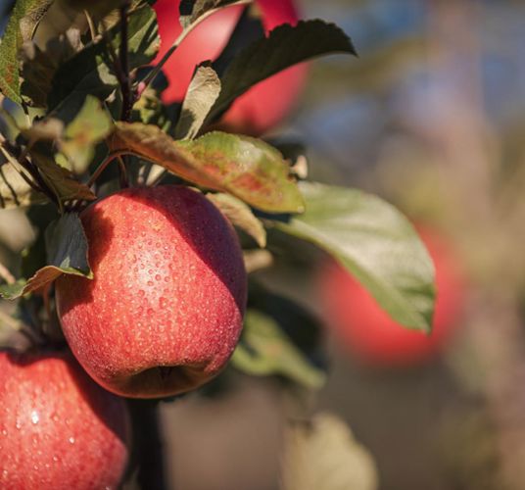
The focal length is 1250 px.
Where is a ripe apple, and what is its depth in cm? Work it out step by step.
Pixel: (156, 293)
Edge pixels: (136, 397), (173, 185)
Size in the image = √((173 − 136)² + (397 − 185)²) = 215 px
Actual size ≈ 8.1 cm
Distance = focal length × actual size ÷ size in the image = 1250 × 8.1 ÷ 215 = 47.1 cm
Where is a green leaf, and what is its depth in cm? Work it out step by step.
Pixel: (216, 164)
Edge pixels: (115, 132), (297, 189)
Size in the image = √((297 − 115)² + (189 − 132)²) = 191 px
Actual size ≈ 6.5 cm
Distance = focal length × actual size ÷ size in the image = 1250 × 6.5 ÷ 191 = 42.5 cm
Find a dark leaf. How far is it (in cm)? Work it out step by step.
Pixel: (277, 58)
Edge pixels: (207, 119), (336, 26)
Size in the image = √((336 − 207)² + (119 − 26)²) = 159 px
Actual size ≈ 6.4 cm
Distance = focal length × actual size ÷ size in the image = 1250 × 6.4 ÷ 159 = 50.3 cm
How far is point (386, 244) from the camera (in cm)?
57.8
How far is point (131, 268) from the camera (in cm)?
46.6
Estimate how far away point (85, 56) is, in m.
0.472
